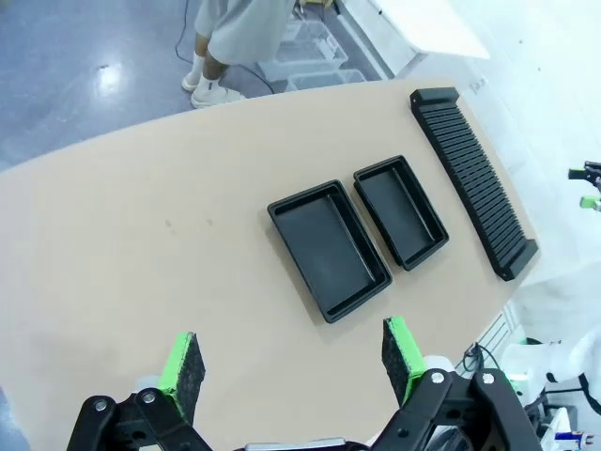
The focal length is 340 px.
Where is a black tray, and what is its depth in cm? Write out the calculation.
Position in the image: (343, 270)
Edge pixels: (302, 193), (361, 304)
Span in the image = √((361 − 302)² + (304 − 193)²) = 126 px
True span ≈ 18.8 cm
Depth = focal length × true span / span in the image = 340 × 18.8 / 126 = 50.7 cm
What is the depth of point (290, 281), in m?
0.485
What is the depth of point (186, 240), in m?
0.443
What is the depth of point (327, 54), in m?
1.909
